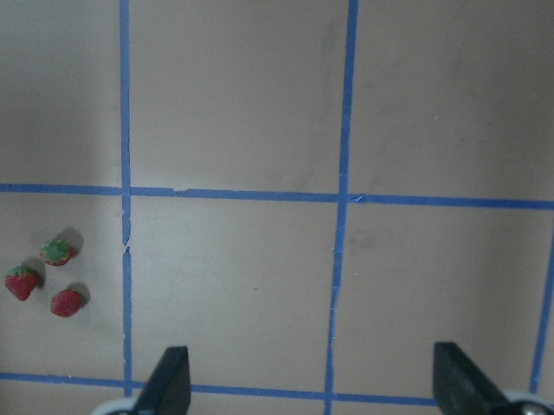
Input: How far forward along the gripper's axis does the small red strawberry at (22, 280) sit relative to the gripper's fingertips?
[1] 29 inches
[2] 18 inches
[3] 47 inches
[4] 11 inches
Output: 4
Input: How far should the hand move laterally to line up with the small red strawberry at (22, 280)?
[1] 12 inches to the right
[2] 12 inches to the left
Output: 2
